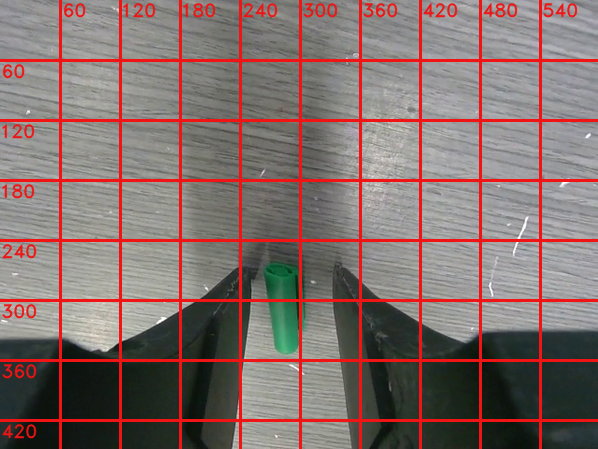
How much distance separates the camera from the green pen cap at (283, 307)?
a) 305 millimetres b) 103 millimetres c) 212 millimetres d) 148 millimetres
d

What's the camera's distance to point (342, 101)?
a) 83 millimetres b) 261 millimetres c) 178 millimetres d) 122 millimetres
d

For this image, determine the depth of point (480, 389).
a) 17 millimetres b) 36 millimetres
b

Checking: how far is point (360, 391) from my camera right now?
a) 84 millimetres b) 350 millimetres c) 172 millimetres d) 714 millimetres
a

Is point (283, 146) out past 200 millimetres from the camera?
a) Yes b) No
b

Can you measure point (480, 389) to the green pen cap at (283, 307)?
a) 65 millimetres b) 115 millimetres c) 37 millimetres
b

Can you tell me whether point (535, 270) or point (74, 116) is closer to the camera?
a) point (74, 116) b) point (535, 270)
a

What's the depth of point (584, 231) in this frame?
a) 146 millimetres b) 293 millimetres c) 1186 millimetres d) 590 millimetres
a

